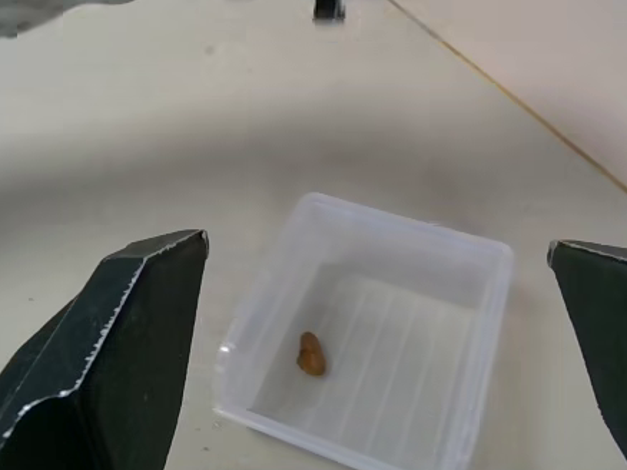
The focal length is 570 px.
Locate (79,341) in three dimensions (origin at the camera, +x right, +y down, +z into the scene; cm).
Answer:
(-2.6, 1.2, 6.5)

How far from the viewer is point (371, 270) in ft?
0.961

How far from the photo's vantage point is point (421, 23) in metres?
0.436

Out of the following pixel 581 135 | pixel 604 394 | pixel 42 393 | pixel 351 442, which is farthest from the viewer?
pixel 581 135

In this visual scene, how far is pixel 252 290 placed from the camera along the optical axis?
0.905ft

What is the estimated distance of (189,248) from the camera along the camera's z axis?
0.315ft

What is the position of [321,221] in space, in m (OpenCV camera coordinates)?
(0.004, -0.008, 0.305)

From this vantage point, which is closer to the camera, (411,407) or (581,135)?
(411,407)

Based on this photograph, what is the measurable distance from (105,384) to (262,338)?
0.686 ft

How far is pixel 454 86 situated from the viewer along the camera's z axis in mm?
386

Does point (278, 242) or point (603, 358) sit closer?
point (603, 358)

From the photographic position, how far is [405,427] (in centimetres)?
24.4

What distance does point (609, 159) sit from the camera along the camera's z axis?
336 millimetres

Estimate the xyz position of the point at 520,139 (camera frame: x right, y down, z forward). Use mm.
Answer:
(130, -60, 350)

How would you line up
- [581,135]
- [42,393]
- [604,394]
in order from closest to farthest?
[42,393]
[604,394]
[581,135]

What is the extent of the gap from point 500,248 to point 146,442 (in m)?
0.233

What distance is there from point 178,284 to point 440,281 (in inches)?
8.44

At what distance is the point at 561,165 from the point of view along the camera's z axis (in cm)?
33.5

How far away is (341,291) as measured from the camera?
28.9 cm

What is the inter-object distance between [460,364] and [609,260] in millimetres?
187

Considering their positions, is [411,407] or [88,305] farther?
[411,407]

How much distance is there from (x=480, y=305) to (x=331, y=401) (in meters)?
0.086
